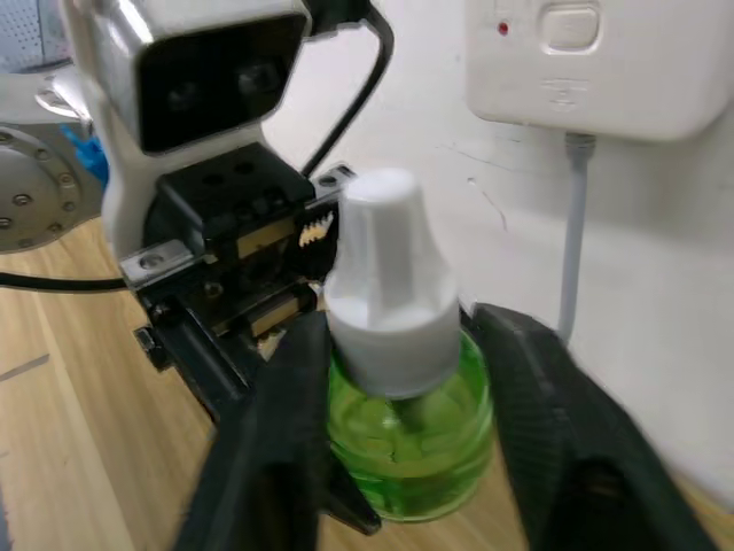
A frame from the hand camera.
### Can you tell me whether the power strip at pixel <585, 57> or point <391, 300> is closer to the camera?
point <391, 300>

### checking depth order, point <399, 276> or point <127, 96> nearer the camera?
point <399, 276>

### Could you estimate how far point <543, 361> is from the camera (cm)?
7.1 centimetres

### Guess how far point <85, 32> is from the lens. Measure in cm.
9.5 centimetres

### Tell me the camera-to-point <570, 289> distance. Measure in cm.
22.5 centimetres

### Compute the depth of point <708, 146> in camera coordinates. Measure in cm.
16.3 centimetres

